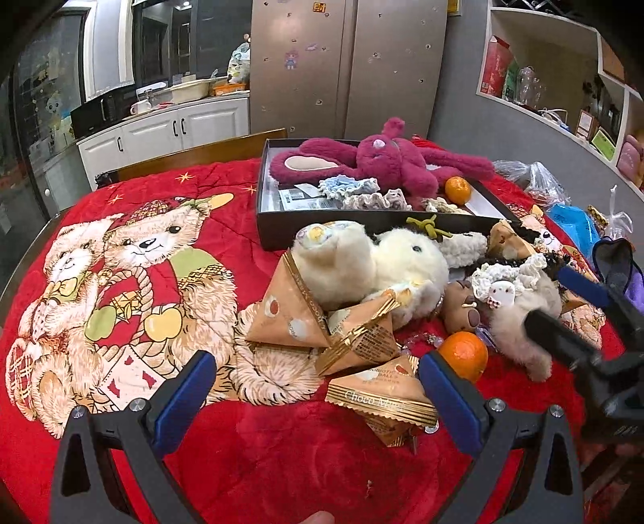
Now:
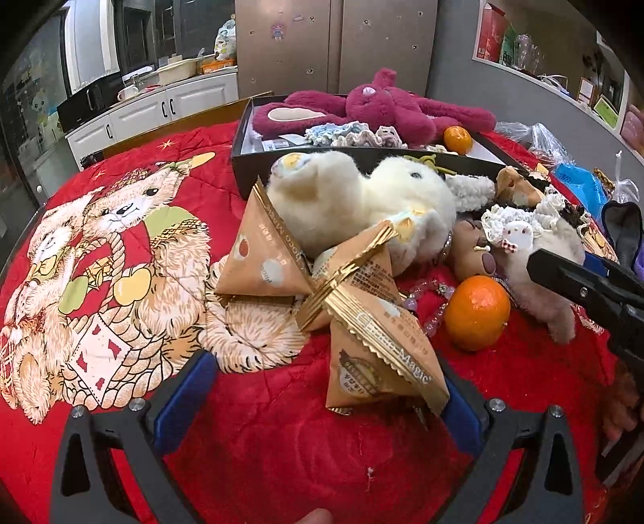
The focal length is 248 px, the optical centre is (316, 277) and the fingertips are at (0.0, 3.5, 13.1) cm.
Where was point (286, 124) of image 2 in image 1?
[302, 173]
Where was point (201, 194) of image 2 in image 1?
[223, 239]
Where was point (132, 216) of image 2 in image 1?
[157, 253]
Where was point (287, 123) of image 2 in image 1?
[303, 173]
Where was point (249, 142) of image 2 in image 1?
[266, 188]
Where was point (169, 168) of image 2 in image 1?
[189, 205]
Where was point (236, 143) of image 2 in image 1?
[257, 194]
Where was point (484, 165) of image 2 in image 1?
[479, 220]
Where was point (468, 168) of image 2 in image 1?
[464, 225]
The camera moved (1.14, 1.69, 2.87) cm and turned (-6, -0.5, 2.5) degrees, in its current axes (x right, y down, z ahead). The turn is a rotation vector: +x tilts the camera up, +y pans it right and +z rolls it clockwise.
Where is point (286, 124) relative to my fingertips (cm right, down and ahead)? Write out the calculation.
In image 1: (302, 173)
Lens distortion: too large to triangulate
Estimated depth ≈ 22.6 cm
Right of the camera ≈ -3.2 cm
Down from the camera ≈ -16.4 cm
From the fingertips = (right, down, depth) − fingertips = (-3.2, -16.4, 22.6) − (0.0, 3.5, 13.1) = (-3.2, -19.9, 9.5) cm
Would closing now pinch that exact spot? no
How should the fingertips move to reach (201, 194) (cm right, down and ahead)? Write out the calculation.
In image 1: (223, 239)
Lens distortion: too large to triangulate
Estimated depth ≈ 18.9 cm
Right of the camera ≈ -10.0 cm
Down from the camera ≈ -7.2 cm
From the fingertips = (right, down, depth) − fingertips = (-10.0, -7.2, 18.9) − (0.0, 3.5, 13.1) = (-10.0, -10.7, 5.8) cm
Would closing now pinch that exact spot? no
